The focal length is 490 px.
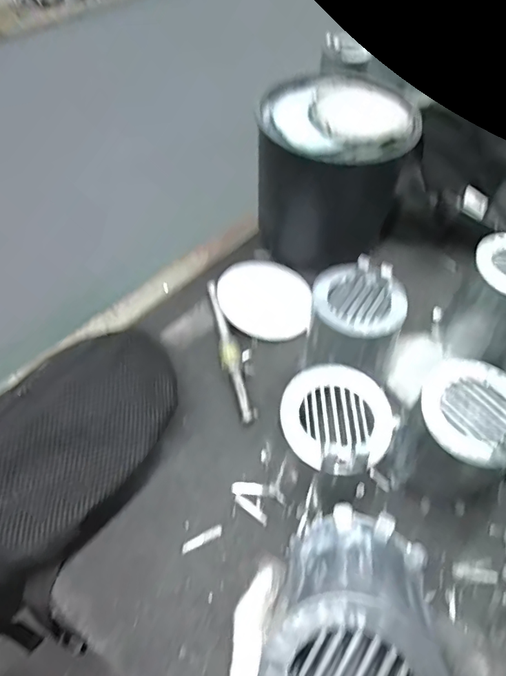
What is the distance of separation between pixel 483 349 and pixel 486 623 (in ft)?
0.871

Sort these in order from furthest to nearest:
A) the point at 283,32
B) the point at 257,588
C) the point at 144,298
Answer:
the point at 283,32, the point at 144,298, the point at 257,588

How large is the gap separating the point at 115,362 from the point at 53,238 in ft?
3.043

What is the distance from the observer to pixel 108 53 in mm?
1226

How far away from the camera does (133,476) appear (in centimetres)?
46.4

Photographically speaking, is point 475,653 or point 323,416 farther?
point 323,416

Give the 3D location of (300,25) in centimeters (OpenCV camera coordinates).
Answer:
(13.8, -90.7, 142.9)

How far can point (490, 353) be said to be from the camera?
53.2 cm

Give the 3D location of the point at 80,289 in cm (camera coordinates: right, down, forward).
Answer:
(-46.6, -13.2, 133.4)

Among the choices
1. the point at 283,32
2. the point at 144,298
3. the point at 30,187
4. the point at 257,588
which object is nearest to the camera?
the point at 257,588

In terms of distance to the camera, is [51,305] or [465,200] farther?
[51,305]

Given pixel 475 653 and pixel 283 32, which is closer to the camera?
pixel 475 653

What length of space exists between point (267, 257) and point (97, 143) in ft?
2.757

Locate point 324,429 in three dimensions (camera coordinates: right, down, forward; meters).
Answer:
(0.056, 0.071, 0.384)

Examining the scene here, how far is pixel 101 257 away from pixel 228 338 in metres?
0.926

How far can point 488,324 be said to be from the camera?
1.723 feet

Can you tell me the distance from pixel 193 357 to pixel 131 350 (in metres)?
0.091

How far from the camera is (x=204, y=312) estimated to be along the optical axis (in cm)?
59.7

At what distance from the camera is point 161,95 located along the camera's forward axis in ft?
4.307

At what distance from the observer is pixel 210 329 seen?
0.585 meters

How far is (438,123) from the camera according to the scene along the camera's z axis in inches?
26.58

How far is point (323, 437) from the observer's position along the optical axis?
381 mm

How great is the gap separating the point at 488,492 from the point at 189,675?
30.9 cm
